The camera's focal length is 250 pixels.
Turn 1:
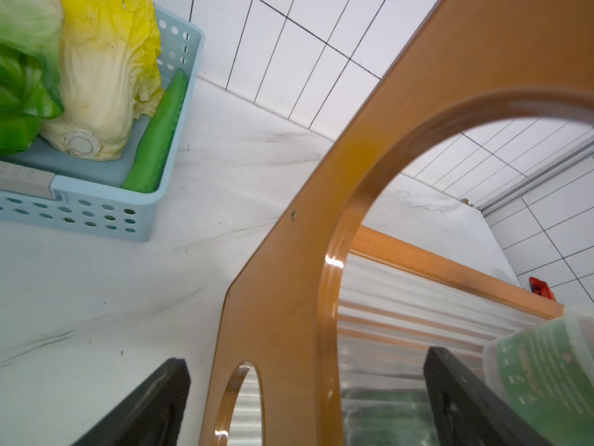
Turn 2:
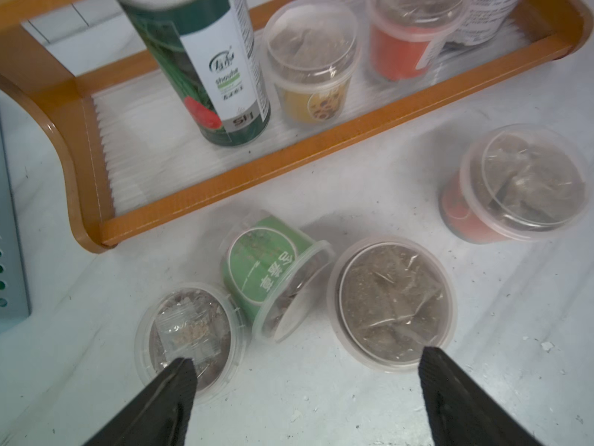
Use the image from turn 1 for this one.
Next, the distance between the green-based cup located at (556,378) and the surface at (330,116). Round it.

roughly 50 cm

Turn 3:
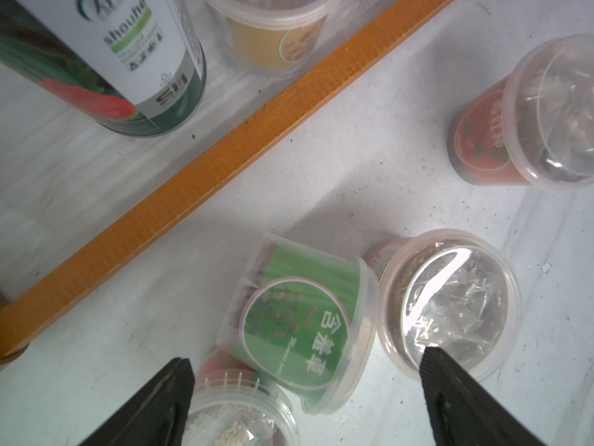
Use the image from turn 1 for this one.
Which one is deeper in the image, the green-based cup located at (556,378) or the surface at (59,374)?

Farther: the surface at (59,374)

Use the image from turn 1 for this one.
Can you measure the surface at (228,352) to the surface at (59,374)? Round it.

Around 12 cm.

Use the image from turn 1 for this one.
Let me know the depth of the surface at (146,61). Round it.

Estimated at 29 cm.

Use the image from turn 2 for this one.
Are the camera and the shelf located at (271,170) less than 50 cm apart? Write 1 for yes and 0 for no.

1

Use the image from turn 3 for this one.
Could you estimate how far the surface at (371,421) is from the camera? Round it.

The depth is 19 cm.

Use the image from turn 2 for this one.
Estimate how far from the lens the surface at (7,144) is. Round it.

Estimated at 27 cm.

